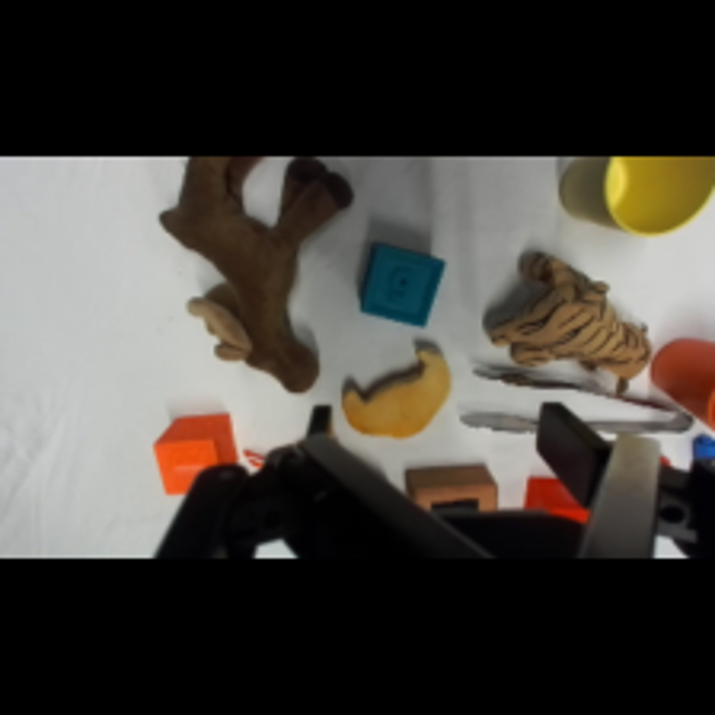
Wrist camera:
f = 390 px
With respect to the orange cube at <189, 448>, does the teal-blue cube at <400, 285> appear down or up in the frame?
up
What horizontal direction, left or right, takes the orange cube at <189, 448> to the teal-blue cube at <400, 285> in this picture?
right
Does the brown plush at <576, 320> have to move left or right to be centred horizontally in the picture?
left
